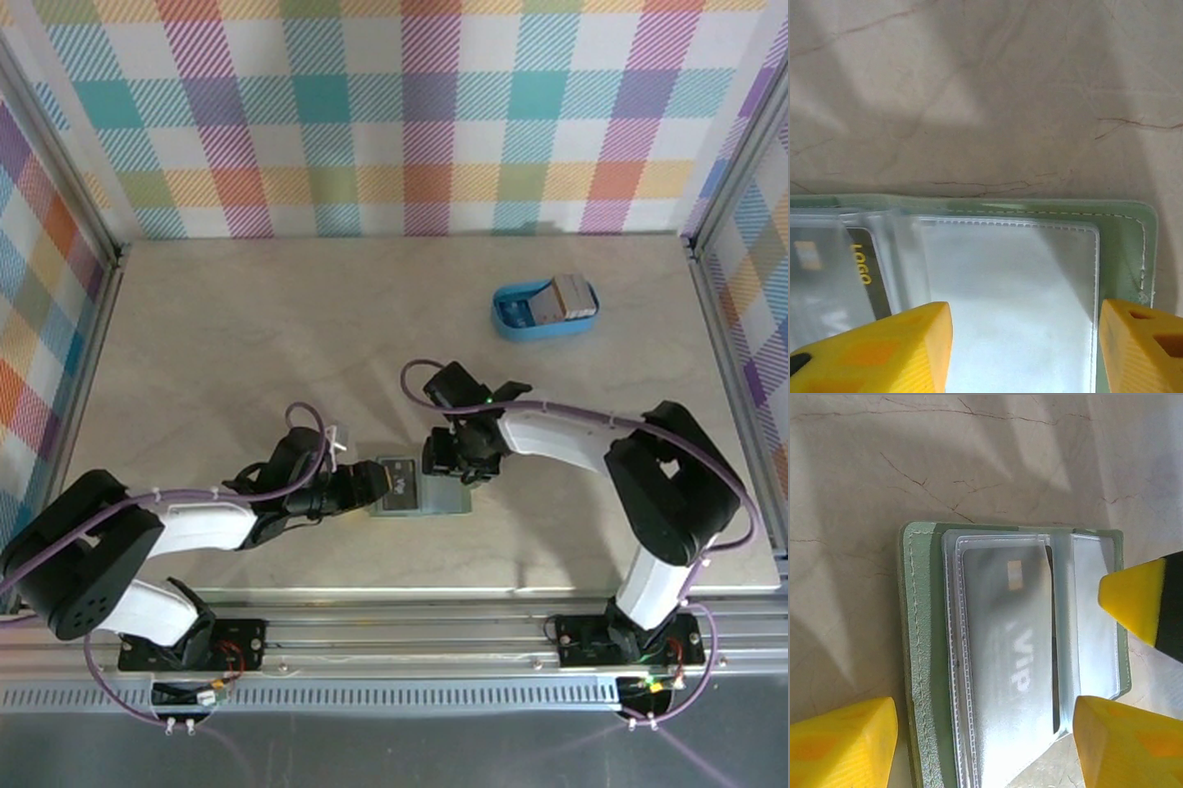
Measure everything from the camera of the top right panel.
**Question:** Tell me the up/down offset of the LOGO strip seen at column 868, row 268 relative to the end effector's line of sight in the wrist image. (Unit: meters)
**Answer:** up by 0.001 m

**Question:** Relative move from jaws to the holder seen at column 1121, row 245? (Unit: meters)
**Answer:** right by 0.028 m; up by 0.020 m; forward by 0.009 m

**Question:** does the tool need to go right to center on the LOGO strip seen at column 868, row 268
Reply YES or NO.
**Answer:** NO

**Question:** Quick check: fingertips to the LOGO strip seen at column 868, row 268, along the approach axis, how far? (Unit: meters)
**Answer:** 0.021 m

